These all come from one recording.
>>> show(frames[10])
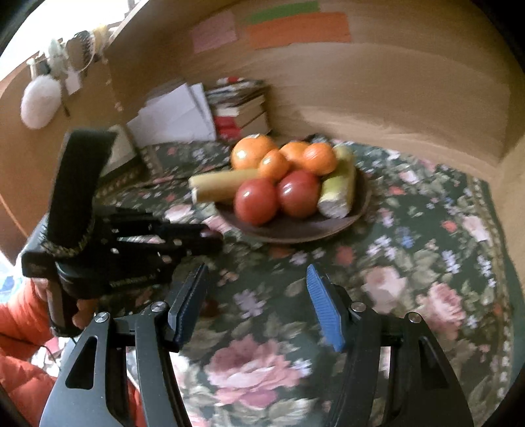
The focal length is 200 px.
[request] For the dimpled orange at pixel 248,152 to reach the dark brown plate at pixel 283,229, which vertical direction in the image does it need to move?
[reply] down
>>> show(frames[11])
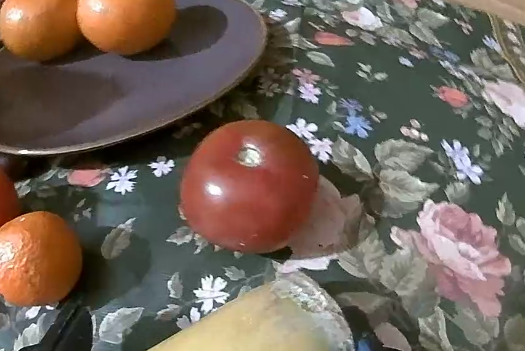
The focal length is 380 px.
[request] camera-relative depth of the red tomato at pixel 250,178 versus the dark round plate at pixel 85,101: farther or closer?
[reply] closer
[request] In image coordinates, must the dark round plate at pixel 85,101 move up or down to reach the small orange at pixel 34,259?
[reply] down
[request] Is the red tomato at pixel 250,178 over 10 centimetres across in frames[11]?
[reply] no
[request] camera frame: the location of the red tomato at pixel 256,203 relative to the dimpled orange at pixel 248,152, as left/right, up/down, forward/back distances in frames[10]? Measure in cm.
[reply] 1.0 centimetres right / 7.1 centimetres down / 5.7 centimetres back
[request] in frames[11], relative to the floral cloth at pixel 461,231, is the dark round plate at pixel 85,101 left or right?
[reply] left
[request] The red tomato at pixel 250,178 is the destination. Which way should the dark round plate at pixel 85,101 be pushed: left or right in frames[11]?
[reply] right
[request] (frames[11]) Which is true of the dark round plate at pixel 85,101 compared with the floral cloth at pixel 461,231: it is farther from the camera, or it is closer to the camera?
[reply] farther
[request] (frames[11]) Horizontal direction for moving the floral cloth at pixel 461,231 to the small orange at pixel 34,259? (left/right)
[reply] left
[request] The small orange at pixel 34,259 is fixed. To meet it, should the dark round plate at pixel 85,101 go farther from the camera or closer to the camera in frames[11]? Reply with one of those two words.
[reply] closer
